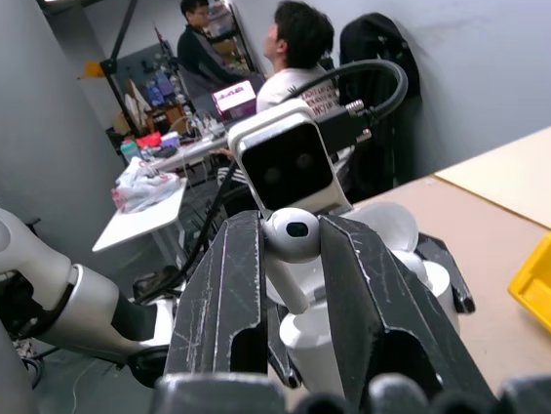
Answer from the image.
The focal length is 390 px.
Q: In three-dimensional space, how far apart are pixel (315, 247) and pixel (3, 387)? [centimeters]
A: Around 26.5 centimetres, point to point.
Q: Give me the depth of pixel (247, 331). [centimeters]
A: It's about 5.9 centimetres away.
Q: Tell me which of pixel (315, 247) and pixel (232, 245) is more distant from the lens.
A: pixel (315, 247)
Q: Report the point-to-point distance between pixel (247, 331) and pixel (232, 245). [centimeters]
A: approx 2.1 centimetres
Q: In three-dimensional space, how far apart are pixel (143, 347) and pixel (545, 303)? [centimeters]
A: Roughly 33.8 centimetres.
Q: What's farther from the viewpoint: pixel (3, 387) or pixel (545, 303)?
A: Pixel (545, 303) is deeper.
